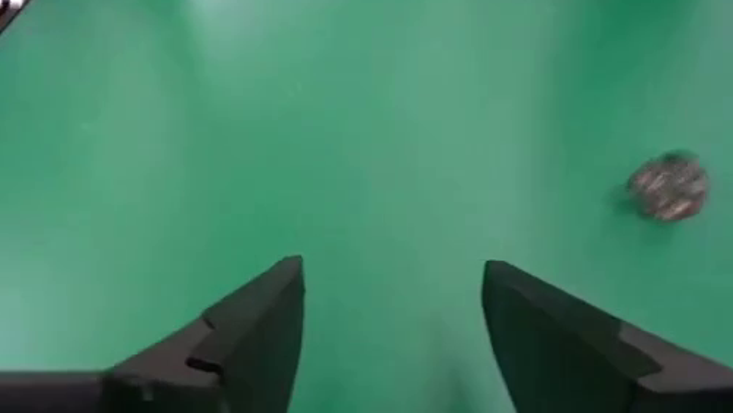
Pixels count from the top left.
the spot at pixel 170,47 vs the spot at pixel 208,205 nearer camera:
the spot at pixel 208,205
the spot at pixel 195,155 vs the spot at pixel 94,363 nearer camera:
the spot at pixel 94,363
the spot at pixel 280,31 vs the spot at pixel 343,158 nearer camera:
the spot at pixel 343,158
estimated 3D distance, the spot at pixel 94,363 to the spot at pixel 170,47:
15.0 centimetres
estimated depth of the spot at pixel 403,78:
20.3 centimetres
